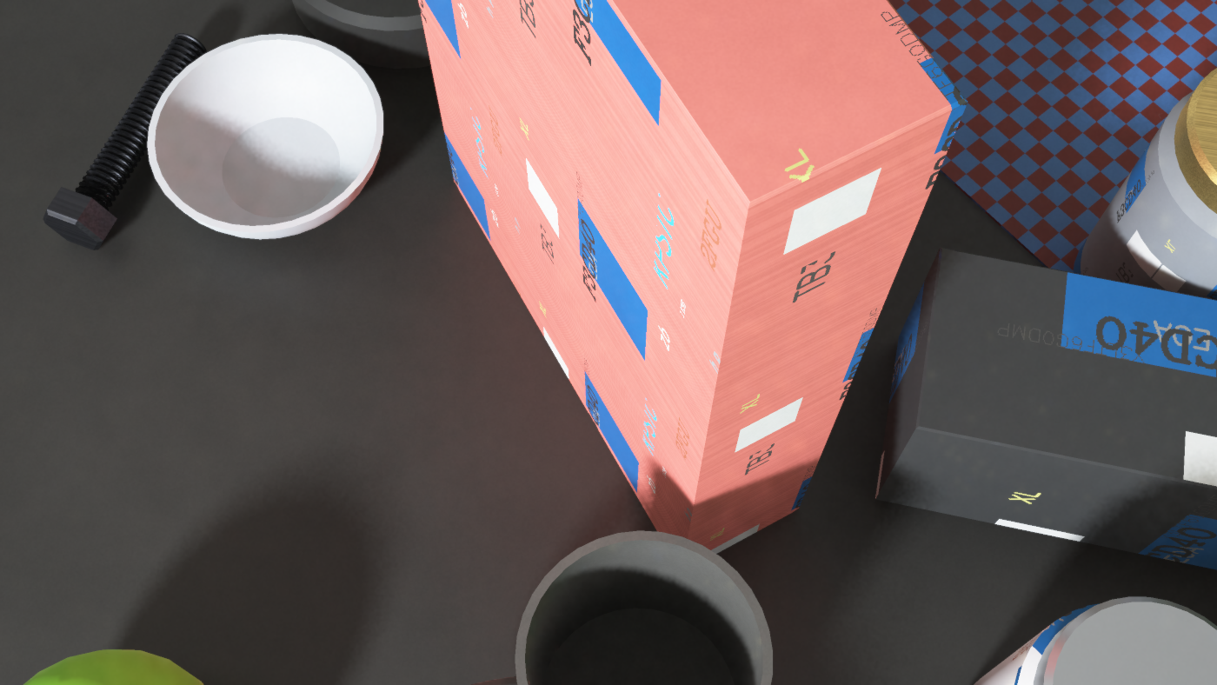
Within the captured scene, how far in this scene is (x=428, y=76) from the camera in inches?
23.98

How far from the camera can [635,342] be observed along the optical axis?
0.407m

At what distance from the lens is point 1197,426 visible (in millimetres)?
454

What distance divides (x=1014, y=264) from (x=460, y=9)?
213mm

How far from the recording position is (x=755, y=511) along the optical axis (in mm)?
490

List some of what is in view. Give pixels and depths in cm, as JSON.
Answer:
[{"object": "bowl", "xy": [266, 136], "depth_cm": 59.1}, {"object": "box", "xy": [697, 217], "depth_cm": 29.8}]

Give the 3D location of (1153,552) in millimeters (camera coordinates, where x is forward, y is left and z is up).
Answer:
(510, -205, -79)

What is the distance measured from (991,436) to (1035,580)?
90mm

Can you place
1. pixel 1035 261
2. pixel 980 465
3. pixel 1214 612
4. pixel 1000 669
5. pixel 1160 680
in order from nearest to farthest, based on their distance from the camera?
1. pixel 1160 680
2. pixel 1000 669
3. pixel 980 465
4. pixel 1214 612
5. pixel 1035 261

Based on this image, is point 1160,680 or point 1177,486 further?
point 1177,486

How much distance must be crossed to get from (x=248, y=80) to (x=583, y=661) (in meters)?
0.289

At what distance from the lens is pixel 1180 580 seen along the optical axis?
51.3cm

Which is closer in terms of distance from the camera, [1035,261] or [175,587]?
[175,587]

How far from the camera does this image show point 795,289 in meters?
0.317

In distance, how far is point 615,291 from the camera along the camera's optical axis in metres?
0.402

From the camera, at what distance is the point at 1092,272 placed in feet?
1.753

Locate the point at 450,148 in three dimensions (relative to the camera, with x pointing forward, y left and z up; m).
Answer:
(0.553, 0.064, 0.079)

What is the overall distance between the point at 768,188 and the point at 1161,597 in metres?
0.326
